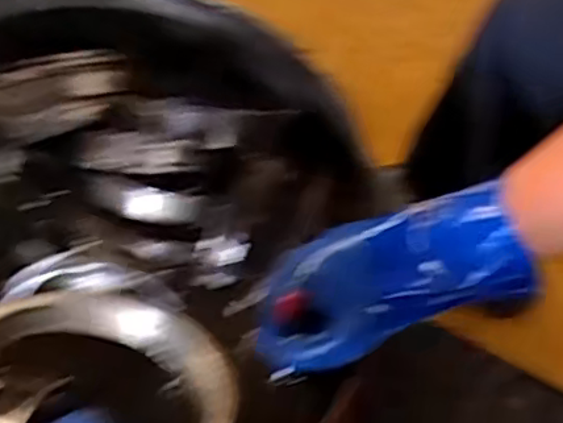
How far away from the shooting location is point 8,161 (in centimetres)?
69.8

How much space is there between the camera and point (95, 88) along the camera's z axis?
69.5 centimetres

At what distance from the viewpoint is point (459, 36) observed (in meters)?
1.204

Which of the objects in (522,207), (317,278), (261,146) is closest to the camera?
(522,207)

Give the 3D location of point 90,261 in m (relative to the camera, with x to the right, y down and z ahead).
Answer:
(-0.169, 0.046, 0.660)

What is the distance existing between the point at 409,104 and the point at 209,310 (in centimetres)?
63.2

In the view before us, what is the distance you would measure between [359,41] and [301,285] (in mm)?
816

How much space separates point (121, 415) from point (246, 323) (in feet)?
0.443

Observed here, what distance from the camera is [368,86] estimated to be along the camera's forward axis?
118.5cm

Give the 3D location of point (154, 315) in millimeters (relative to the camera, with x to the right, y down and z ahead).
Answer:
(-92, 77, 536)

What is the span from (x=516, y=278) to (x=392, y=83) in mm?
745

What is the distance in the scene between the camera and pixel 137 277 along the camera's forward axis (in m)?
0.666

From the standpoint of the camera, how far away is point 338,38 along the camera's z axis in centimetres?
126.1

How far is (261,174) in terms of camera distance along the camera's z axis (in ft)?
2.238

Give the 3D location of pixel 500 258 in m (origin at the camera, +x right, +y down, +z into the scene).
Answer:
(0.143, 0.031, 0.467)

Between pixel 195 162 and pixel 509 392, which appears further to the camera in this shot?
pixel 509 392

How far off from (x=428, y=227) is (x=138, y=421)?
31.6cm

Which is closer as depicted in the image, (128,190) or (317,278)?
(317,278)

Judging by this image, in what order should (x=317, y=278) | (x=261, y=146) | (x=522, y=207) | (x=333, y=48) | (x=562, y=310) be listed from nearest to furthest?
(x=522, y=207)
(x=317, y=278)
(x=261, y=146)
(x=562, y=310)
(x=333, y=48)

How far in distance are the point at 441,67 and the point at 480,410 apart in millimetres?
549

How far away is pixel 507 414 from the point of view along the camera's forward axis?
0.927 m

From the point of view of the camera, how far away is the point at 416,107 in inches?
46.44
